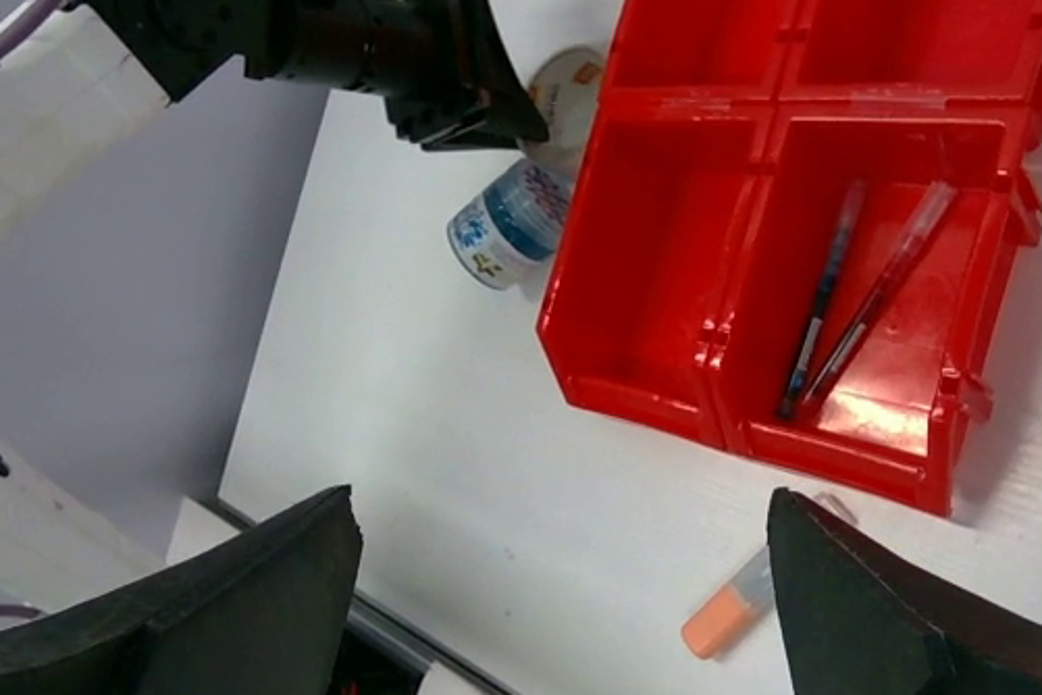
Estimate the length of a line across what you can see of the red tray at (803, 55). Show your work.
Physical span: about 24.3 cm
Edge pixels: (604, 98), (1038, 214)
Apparent span = sqrt((1038 - 604)^2 + (214 - 98)^2) = 449 px
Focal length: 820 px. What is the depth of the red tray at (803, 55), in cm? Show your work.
Distance from the camera = focal length * physical span / apparent span = 820 * 24.3 / 449 = 44.4 cm
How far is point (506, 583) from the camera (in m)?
0.572
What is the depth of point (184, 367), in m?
0.808
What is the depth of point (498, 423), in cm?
60.0
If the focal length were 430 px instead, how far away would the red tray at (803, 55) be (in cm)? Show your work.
Distance from the camera = focal length * physical span / apparent span = 430 * 24.3 / 449 = 23.3 cm
